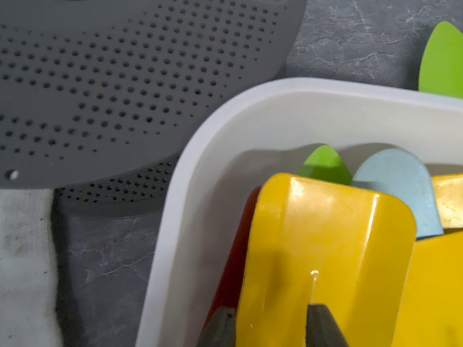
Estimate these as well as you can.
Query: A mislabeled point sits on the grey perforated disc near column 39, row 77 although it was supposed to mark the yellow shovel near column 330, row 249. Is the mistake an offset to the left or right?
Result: Left
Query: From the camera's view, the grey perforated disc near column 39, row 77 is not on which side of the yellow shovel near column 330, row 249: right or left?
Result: Right
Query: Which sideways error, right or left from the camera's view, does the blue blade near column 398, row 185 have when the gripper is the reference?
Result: Right
